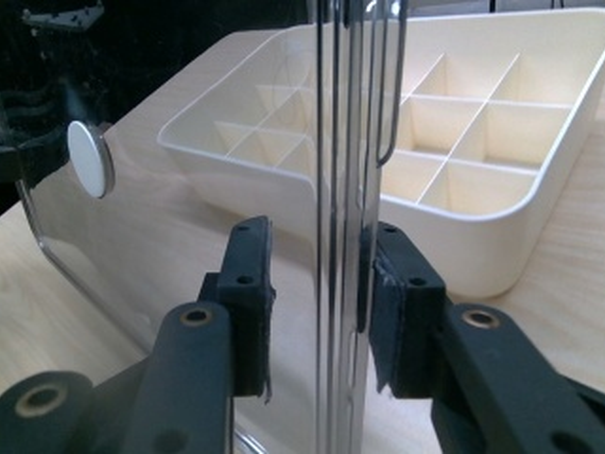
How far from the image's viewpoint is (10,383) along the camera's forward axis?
0.306 meters

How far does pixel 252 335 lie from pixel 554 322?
0.203m

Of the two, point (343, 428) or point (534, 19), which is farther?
point (534, 19)

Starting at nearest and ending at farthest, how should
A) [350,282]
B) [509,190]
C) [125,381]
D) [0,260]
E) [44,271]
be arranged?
[125,381], [350,282], [509,190], [44,271], [0,260]

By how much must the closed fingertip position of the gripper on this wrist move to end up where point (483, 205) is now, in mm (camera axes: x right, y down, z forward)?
(111, -22, 153)

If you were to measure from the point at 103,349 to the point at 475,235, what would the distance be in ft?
0.885

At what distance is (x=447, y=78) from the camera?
0.354 meters

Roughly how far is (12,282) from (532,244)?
45.9cm

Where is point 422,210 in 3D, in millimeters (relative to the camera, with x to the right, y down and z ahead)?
(56, -8, 197)

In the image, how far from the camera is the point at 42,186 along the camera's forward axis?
26.7 centimetres

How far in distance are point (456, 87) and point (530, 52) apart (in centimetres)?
6.1

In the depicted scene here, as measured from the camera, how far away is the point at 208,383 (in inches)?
2.17

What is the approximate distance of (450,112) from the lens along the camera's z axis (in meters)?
0.306

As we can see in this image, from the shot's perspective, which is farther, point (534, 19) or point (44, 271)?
point (44, 271)

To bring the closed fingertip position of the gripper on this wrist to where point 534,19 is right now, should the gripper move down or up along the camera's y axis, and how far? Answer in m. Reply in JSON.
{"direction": "up", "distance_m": 0.152}

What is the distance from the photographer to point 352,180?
74mm

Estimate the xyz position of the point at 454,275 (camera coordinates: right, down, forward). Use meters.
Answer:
(0.082, 0.026, 0.227)

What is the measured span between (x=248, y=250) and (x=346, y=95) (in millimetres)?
37

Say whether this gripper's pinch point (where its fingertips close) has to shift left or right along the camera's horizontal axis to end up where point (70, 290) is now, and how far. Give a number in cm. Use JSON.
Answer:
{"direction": "left", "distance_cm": 21.3}

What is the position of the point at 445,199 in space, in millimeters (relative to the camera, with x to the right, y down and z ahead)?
(92, -18, 271)

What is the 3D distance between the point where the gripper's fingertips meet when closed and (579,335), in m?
0.174

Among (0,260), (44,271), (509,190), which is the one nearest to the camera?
(509,190)

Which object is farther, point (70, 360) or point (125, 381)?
point (70, 360)

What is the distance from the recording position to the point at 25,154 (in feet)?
0.891

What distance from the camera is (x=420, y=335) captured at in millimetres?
76

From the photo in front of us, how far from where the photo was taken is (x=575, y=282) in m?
0.231
